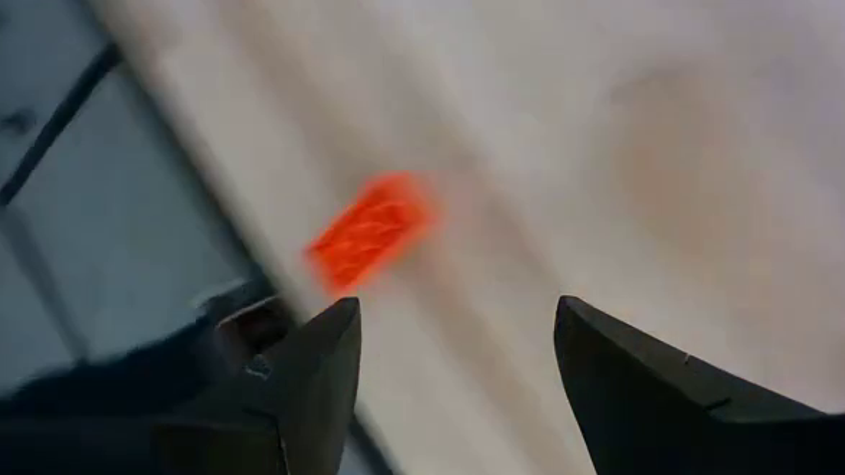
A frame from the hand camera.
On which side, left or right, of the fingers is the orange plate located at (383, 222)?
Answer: left
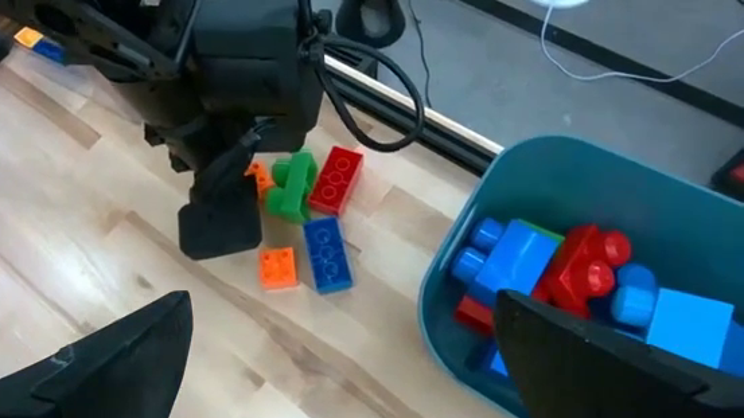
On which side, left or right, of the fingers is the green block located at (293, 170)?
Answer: left
